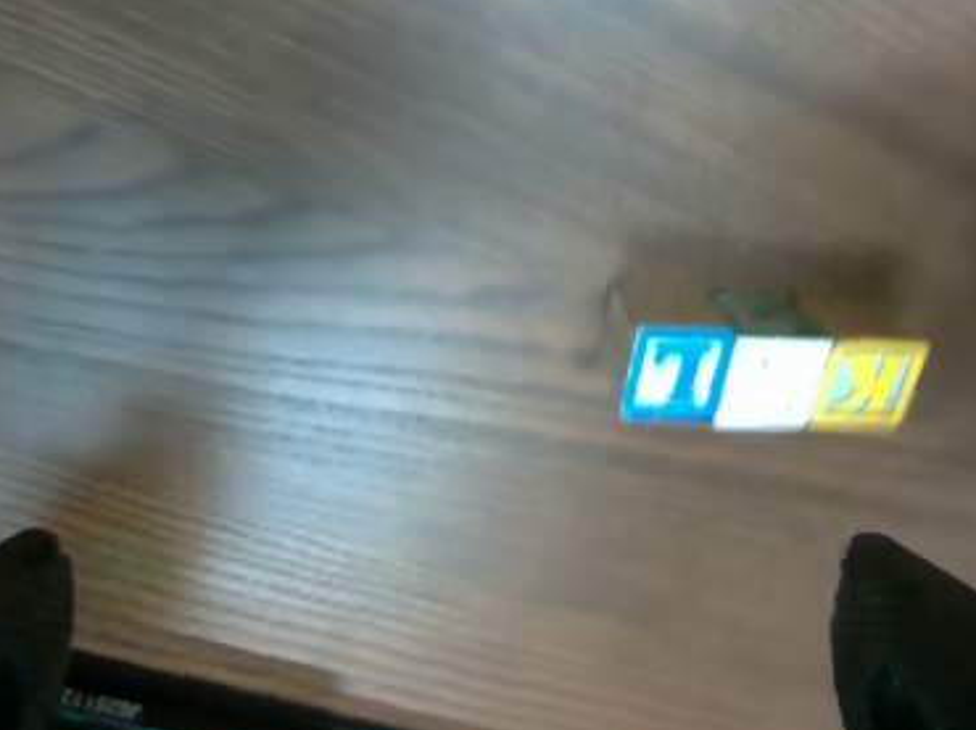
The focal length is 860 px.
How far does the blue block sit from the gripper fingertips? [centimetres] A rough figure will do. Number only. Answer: 17
